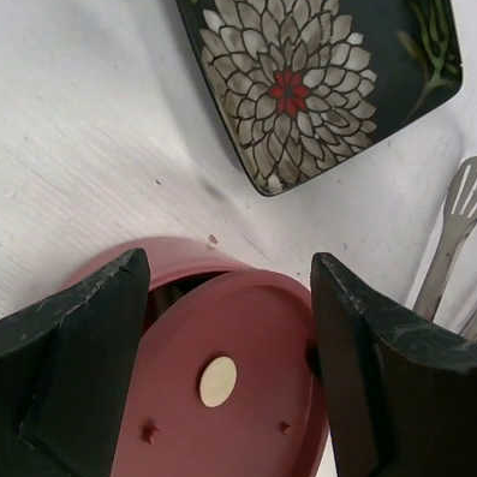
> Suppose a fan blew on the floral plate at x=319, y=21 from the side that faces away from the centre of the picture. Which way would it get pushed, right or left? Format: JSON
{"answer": "left"}
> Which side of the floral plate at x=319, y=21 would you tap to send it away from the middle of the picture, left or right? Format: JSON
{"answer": "left"}
